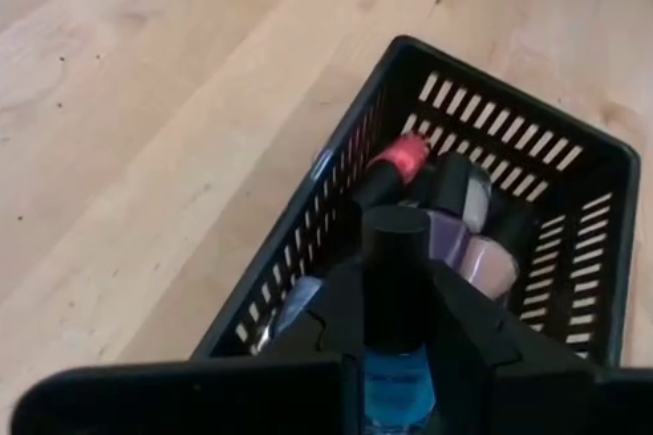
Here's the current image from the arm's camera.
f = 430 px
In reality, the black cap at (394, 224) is 1.4 cm wide.
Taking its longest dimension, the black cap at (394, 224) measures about 3.2 cm.
